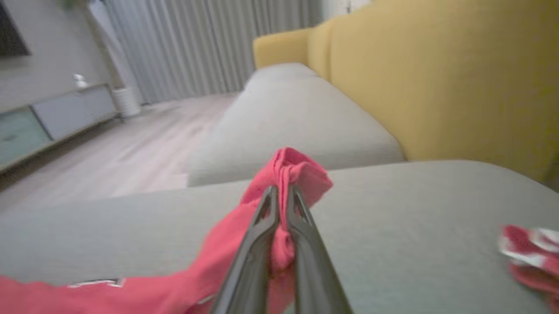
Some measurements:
Of the surface at (80,117) and the yellow backrest seen at (436,78), the one nearer the lens is the yellow backrest seen at (436,78).
Of the surface at (48,124) and the surface at (377,201), the one nearer the lens is the surface at (377,201).
The depth of the surface at (74,107) is 1.98 metres.
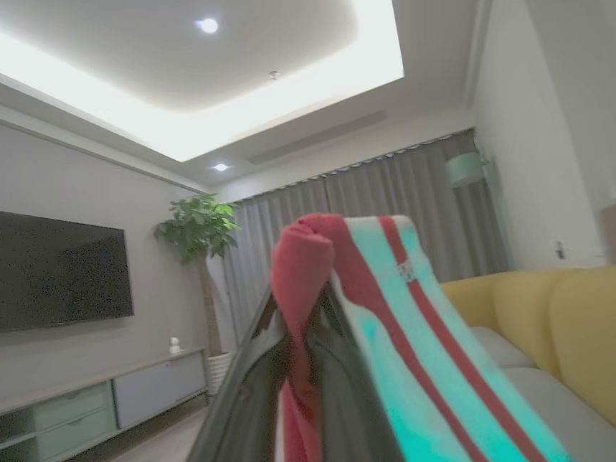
Of the potted plant seen at (198,233) and the low cabinet seen at (51,415), the one nearer the lens is the low cabinet.
Of the surface at (490,189) and the television seen at (34,271), the one nearer the lens is the television seen at (34,271).
The depth of the surface at (112,324) is 2.58 metres.
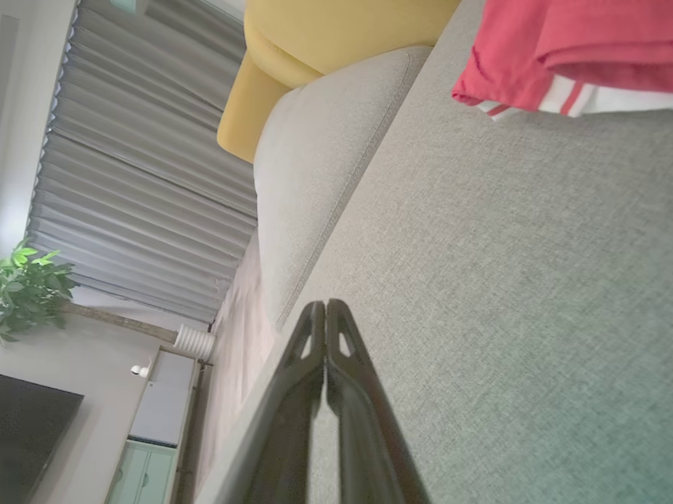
Of the garment seen at (619,48) and the surface at (70,481), the one nearer the lens is the garment seen at (619,48).
Of the surface at (86,142) and the surface at (600,53), the one nearer the lens is the surface at (600,53).
The depth of the surface at (166,444) is 2.18 metres.
